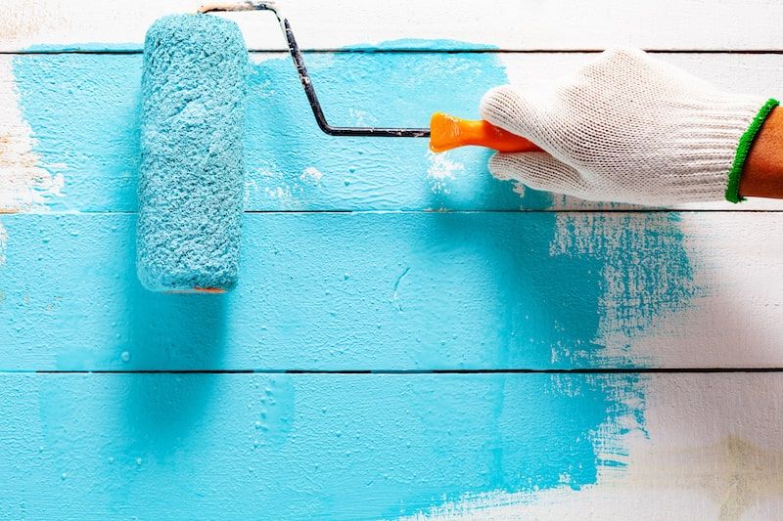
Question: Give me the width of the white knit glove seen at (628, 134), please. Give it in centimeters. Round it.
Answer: It measures about 10 centimeters.

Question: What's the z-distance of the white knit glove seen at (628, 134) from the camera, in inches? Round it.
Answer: About 26 inches from the camera.

